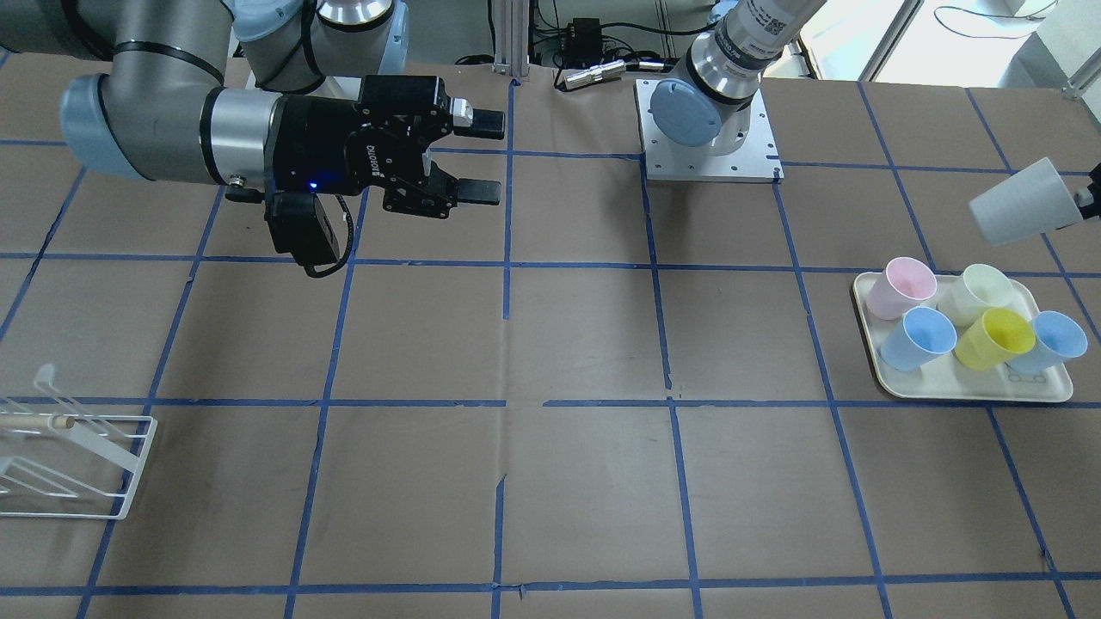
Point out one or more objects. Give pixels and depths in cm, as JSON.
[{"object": "white wire cup rack", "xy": [58, 461], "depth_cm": 78.0}, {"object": "aluminium frame post", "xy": [510, 17], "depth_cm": 109.2}]
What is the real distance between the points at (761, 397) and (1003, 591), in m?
0.37
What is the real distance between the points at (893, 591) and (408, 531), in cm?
61.4
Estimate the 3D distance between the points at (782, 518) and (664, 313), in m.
0.33
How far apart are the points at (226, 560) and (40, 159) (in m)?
0.81
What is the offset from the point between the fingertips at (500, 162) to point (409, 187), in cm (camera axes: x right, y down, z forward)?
-7.8, 2.0, 0.8
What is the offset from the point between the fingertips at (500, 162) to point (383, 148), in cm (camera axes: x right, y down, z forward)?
-8.8, -0.3, -3.1
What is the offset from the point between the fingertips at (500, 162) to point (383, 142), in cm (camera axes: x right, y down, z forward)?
-8.6, -0.5, -3.9
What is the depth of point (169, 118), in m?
0.44
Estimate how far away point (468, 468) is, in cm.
80.3
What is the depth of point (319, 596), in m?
0.72
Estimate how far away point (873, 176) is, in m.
1.10
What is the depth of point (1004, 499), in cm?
82.3
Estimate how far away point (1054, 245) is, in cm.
104.0
